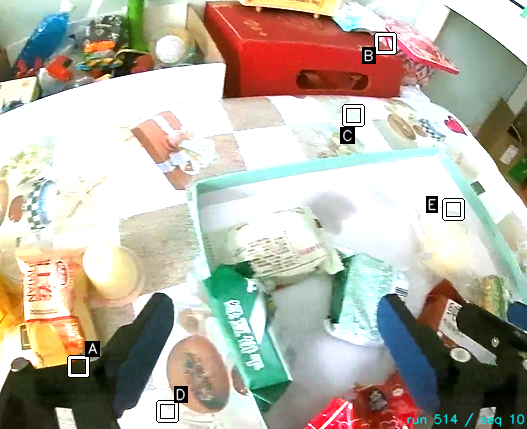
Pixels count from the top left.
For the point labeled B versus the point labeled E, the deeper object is the point labeled B.
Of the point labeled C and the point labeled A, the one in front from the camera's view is the point labeled A.
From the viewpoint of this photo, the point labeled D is 0.139 meters away.
